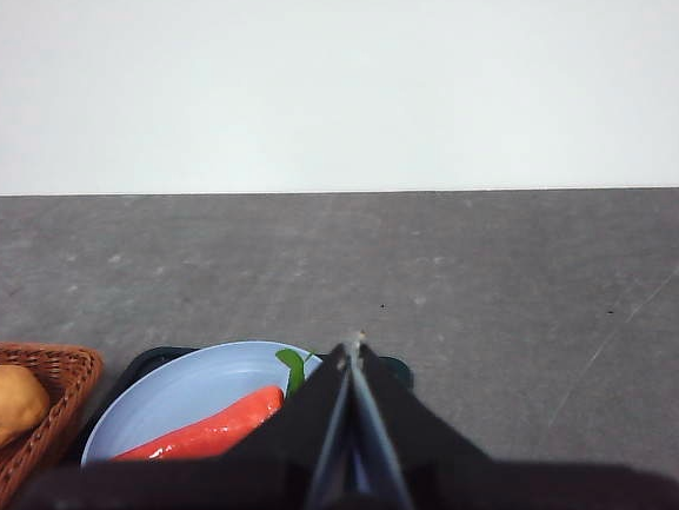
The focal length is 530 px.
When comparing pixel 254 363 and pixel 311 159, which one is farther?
pixel 311 159

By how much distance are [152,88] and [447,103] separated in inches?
16.71

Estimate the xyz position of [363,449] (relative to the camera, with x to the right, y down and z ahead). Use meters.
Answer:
(0.005, 0.040, 0.109)

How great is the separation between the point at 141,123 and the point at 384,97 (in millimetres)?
369

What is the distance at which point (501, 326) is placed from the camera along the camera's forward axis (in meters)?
0.519

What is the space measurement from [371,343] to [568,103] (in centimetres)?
43.6

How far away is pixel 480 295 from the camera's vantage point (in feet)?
1.853

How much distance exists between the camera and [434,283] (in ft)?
1.942

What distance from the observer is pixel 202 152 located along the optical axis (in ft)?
2.693

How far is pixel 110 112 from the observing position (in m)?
0.809

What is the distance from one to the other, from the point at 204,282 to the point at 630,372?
0.455 meters

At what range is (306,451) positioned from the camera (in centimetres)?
8.1

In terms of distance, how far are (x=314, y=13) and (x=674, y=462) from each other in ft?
2.042

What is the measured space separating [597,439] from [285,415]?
38.8cm

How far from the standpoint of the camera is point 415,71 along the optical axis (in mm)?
709

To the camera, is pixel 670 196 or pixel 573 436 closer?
pixel 573 436

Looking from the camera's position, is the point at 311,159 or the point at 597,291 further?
the point at 311,159

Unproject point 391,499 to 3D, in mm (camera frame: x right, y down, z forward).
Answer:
(8, 38, 81)

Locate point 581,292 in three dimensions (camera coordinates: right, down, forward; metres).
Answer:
(0.253, 0.039, 0.552)

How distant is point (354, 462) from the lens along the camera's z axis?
0.382 ft

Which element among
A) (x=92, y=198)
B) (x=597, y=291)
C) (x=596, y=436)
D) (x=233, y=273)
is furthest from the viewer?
(x=92, y=198)

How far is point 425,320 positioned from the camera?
538 mm

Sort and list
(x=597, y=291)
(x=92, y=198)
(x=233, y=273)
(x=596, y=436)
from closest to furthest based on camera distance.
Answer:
(x=596, y=436) → (x=597, y=291) → (x=233, y=273) → (x=92, y=198)
